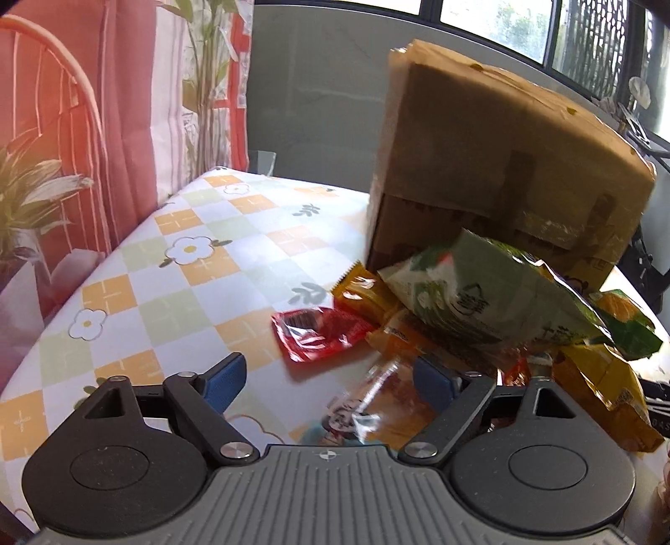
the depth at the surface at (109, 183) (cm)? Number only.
30.8
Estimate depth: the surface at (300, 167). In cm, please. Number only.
144.0
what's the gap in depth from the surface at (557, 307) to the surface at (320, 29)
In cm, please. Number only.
85.7
